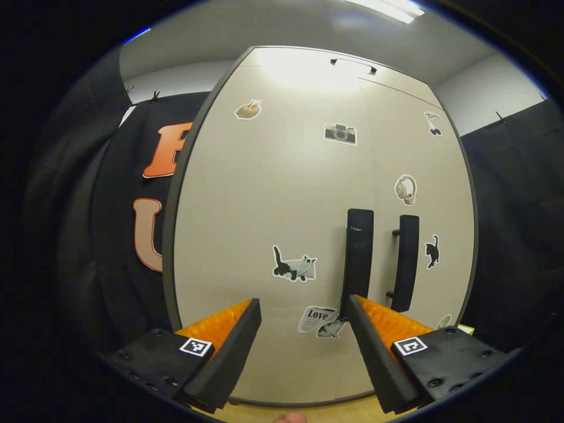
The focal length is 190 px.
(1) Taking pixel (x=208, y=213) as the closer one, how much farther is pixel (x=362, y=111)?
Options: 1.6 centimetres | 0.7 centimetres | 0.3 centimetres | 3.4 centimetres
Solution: 3.4 centimetres
